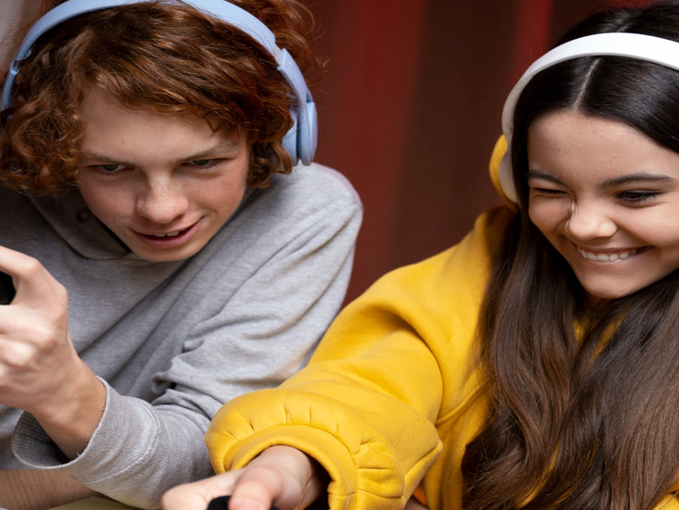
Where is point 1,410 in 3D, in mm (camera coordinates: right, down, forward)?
(-398, 184, 1217)

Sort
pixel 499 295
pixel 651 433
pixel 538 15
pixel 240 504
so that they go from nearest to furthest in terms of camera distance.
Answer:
pixel 240 504 < pixel 651 433 < pixel 499 295 < pixel 538 15

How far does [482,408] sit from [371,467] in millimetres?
266

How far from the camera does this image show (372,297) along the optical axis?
1.18 meters

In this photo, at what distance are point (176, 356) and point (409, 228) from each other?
157 centimetres

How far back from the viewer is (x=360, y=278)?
8.98 ft

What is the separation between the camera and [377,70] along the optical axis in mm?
2637

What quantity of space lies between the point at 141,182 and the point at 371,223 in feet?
5.34

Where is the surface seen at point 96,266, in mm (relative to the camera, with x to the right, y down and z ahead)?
(-300, 14, 1293)

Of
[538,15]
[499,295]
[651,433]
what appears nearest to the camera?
[651,433]

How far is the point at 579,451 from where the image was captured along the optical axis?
1.03 m

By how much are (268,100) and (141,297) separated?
1.05 ft

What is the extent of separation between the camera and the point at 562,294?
1132mm

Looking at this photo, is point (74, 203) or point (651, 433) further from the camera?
point (74, 203)

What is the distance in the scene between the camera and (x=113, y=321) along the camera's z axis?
130 cm

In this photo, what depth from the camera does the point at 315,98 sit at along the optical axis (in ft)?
8.67

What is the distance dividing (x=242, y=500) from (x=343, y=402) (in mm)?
300

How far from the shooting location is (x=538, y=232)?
1.15 meters

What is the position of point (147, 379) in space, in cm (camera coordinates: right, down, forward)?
(-24, 16, 132)

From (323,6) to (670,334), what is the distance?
5.82ft

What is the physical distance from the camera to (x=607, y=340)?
1089 mm

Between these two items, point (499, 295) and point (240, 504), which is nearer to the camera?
point (240, 504)

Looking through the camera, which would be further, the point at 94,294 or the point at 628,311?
the point at 94,294
